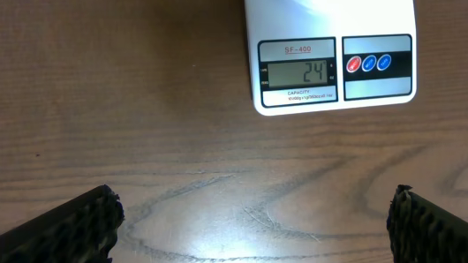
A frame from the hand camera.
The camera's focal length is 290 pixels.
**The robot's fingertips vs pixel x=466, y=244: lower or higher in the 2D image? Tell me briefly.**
In the 2D image, the robot's fingertips appear higher than pixel x=466, y=244.

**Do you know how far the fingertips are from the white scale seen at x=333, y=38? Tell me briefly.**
18.6 cm from the fingertips.

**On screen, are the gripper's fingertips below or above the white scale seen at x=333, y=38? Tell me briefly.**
The gripper's fingertips appear below the white scale seen at x=333, y=38 in the 2D image.

